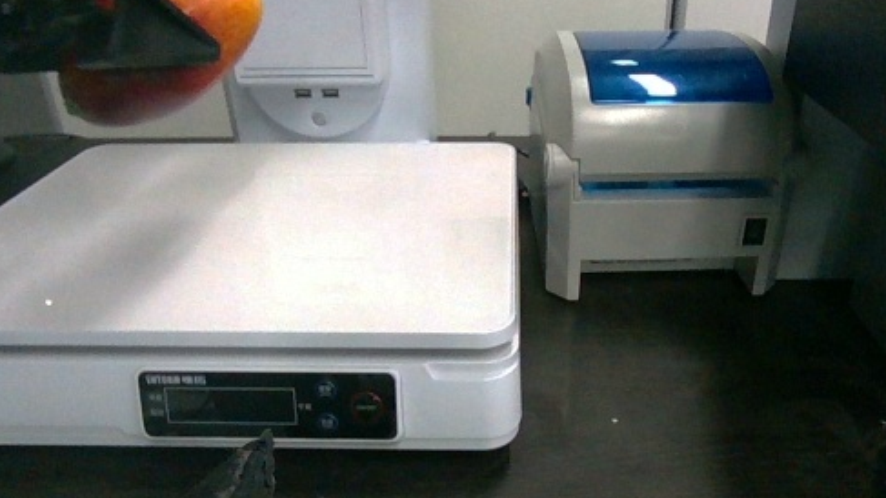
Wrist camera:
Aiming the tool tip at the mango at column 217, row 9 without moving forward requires 149 millimeters left and 11 millimeters up.
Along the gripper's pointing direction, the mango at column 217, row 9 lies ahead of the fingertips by 297 millimeters.
